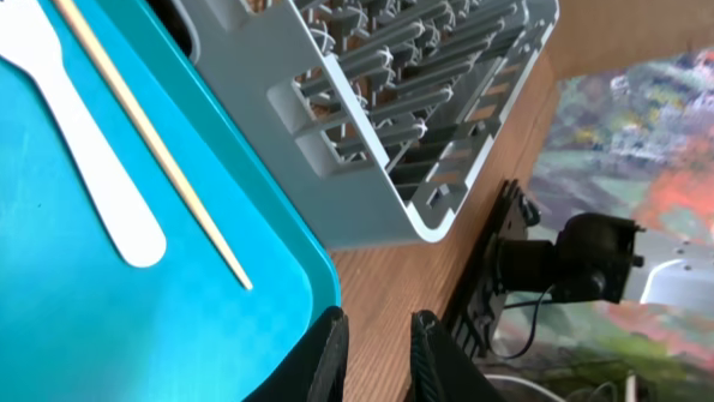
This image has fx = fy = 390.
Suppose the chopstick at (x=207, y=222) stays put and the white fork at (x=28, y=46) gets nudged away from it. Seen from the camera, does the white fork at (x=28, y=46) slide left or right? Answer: left
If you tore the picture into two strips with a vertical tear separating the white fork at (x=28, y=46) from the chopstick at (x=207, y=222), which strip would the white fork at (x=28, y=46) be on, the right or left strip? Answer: left
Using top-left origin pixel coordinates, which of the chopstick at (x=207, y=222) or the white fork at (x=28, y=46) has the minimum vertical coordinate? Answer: the white fork
